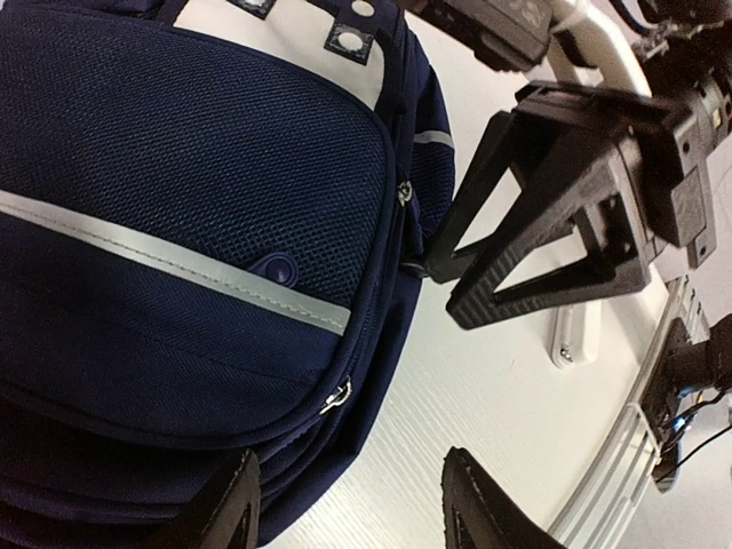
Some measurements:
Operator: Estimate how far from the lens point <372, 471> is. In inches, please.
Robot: About 9.4 in
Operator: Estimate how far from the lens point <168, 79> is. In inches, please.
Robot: About 4.9 in
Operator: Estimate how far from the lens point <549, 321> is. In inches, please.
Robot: About 13.7 in
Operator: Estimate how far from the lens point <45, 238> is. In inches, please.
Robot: About 3.6 in
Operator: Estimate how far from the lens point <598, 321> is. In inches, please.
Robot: About 12.7 in
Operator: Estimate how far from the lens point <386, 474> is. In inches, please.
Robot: About 9.5 in
